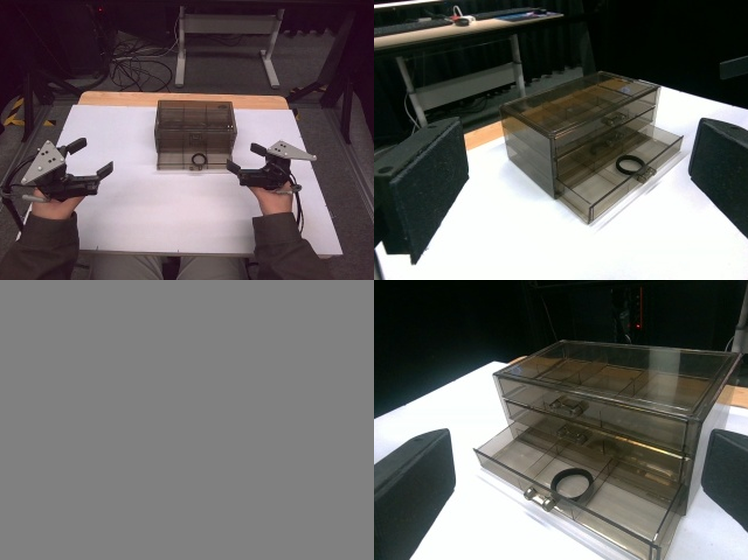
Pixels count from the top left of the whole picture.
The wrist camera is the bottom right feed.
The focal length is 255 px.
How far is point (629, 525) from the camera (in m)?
0.22
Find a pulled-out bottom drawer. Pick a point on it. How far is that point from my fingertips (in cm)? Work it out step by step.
Where the fingertips would meet: at (569, 434), depth ≈ 11.2 cm
Pulled-out bottom drawer: at (627, 510), depth ≈ 23.7 cm
Forward = object depth - fingertip depth = 23.7 - 11.2 = 12.5 cm
Right of the fingertips ≈ 6.5 cm
Down from the fingertips ≈ 7.8 cm
Distance = √(forward² + right² + down²) = √(12.5² + 6.5² + 7.8²) = 16.1 cm
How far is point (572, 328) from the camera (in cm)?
163.6
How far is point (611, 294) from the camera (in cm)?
167.3
